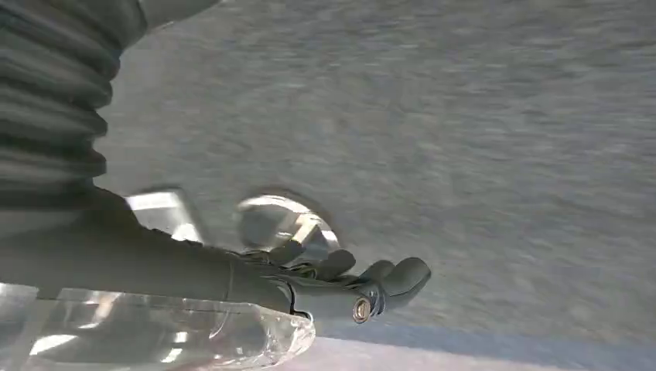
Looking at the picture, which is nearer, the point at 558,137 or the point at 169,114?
the point at 558,137

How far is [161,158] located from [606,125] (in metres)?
1.07

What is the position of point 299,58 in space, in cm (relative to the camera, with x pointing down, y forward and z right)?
(-27.3, 70.3, -6.0)

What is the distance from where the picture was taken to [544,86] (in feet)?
1.83

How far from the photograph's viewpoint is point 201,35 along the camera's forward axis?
0.77 metres

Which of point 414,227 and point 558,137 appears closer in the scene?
point 558,137

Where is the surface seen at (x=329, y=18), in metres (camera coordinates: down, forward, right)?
(-0.328, 0.642, 0.001)

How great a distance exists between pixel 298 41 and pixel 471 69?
1.125 feet

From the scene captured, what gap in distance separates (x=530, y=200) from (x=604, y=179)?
0.12 m

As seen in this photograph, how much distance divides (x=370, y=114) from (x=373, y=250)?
356mm

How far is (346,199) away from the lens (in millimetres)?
820

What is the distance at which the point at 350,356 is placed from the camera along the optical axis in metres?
1.06

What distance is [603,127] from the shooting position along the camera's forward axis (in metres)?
0.56

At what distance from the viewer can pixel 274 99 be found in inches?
30.35

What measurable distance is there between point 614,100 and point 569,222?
0.24 meters

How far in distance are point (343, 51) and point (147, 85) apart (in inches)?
22.65

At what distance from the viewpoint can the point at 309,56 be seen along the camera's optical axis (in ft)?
2.27

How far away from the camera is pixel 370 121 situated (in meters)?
0.70

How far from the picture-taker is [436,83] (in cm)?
62.0

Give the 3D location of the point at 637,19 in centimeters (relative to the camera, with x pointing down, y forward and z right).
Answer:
(-24.4, 48.2, 44.7)

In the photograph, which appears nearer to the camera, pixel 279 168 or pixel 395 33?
pixel 395 33
